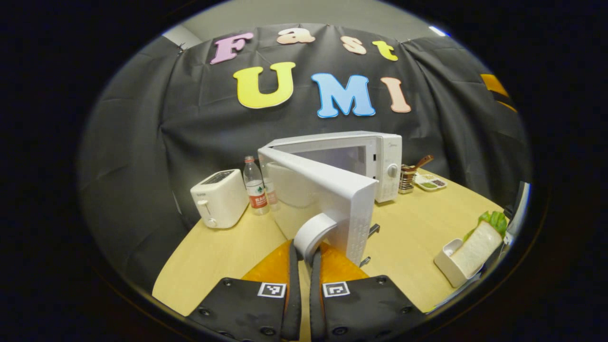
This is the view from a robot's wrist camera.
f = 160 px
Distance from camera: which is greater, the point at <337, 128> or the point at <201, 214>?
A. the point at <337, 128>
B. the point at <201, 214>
A

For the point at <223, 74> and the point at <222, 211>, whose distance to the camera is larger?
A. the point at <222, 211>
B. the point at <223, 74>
B

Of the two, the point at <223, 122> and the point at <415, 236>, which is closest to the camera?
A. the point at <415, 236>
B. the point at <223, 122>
A

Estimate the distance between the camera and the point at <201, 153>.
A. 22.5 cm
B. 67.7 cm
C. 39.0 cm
B

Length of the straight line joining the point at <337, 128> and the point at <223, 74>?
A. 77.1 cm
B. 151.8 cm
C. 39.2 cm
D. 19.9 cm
A

